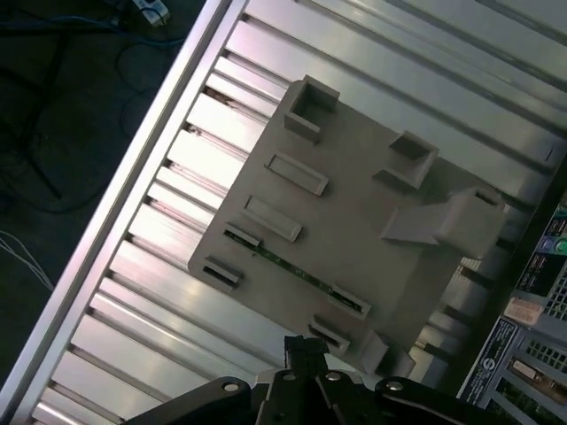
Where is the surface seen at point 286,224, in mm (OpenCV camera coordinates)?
(4, 6, 313)

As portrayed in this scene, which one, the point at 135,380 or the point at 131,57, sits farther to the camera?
the point at 131,57

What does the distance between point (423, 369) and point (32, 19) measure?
1322 mm

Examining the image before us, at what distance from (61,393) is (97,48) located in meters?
1.174

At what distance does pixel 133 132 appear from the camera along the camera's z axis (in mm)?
1159

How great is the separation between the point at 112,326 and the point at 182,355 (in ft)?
0.244

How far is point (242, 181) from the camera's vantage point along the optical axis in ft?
1.061

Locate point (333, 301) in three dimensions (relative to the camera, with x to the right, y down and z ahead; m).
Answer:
(0.044, 0.072, 0.301)

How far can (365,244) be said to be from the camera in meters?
0.320

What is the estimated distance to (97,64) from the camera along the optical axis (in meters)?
1.157

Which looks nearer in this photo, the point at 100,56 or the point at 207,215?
the point at 207,215

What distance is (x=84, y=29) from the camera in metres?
1.068

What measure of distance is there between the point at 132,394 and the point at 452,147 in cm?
38.2

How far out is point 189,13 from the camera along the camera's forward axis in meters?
1.164

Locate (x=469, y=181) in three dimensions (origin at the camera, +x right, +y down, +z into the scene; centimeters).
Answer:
(17.3, -3.4, 32.1)

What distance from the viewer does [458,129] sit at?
0.330 meters

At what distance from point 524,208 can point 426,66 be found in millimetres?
162

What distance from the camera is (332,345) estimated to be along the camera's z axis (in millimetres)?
300

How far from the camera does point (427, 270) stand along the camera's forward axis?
0.320 m

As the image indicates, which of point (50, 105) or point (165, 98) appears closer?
point (165, 98)

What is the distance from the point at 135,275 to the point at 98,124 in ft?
3.341
